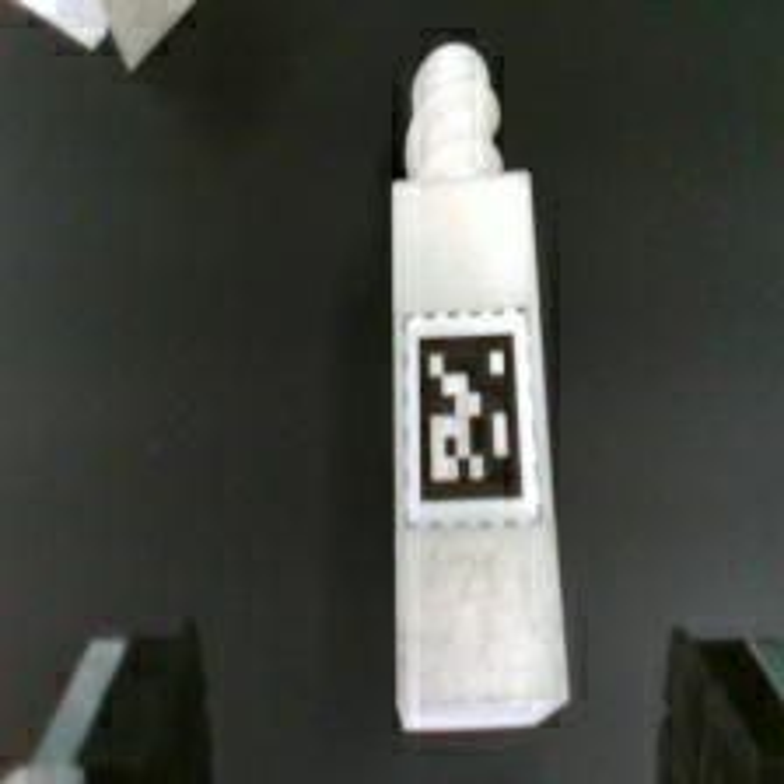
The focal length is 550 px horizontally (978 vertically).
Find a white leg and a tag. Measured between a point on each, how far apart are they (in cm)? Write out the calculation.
White leg: pixel (467, 246), depth ≈ 11.6 cm
Tag: pixel (470, 414), depth ≈ 10.5 cm
Difference in the image plane ≈ 2.0 cm
Depth difference = 11.6 - 10.5 = 1.1 cm
Total distance = √(difference in the image plane² + depth difference²) = √(2.0² + 1.1²) = 2.3 cm
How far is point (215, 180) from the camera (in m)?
0.160
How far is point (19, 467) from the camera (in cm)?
14.2
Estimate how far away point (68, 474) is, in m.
0.142
